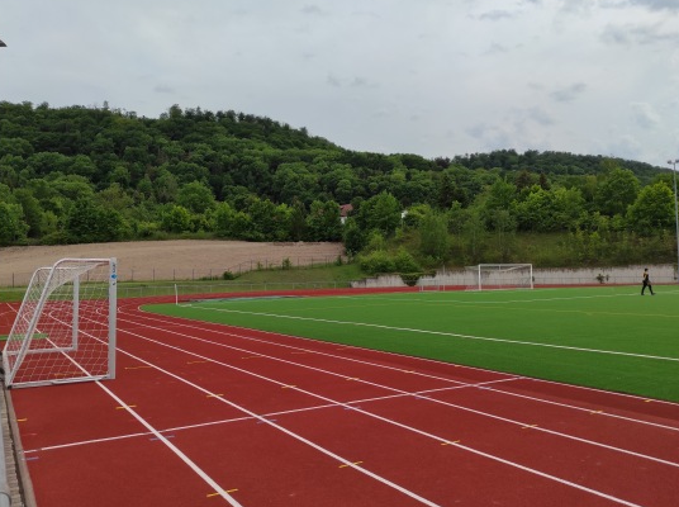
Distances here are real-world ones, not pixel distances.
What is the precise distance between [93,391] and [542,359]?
9.23 m

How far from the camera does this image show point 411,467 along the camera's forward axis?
607 cm

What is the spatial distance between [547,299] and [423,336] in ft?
58.0

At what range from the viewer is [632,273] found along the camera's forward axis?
189ft

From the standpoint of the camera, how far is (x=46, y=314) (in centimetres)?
2693

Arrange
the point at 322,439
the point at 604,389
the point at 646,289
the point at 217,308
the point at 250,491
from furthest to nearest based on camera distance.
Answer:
the point at 646,289, the point at 217,308, the point at 604,389, the point at 322,439, the point at 250,491

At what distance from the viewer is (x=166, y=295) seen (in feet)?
144

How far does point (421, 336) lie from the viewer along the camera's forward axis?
55.2ft

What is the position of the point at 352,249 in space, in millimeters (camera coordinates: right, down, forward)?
(1794, -594, 76990)

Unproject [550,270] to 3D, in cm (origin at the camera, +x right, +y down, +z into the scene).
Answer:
(2260, 184, 6132)

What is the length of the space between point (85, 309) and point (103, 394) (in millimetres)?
23989

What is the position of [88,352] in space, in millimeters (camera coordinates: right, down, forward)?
(-7024, 2780, 15750)

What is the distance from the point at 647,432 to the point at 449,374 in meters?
4.37

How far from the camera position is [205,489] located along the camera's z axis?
5.57m

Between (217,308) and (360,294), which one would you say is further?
(360,294)

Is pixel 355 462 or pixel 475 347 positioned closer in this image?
pixel 355 462

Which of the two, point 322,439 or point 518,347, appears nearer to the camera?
point 322,439

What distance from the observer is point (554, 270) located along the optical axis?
61231mm

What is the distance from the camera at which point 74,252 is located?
72766mm

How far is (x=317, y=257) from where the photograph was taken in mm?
75724

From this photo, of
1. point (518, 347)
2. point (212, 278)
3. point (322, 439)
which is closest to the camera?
point (322, 439)

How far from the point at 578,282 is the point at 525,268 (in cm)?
543

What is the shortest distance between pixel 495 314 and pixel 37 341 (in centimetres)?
1659
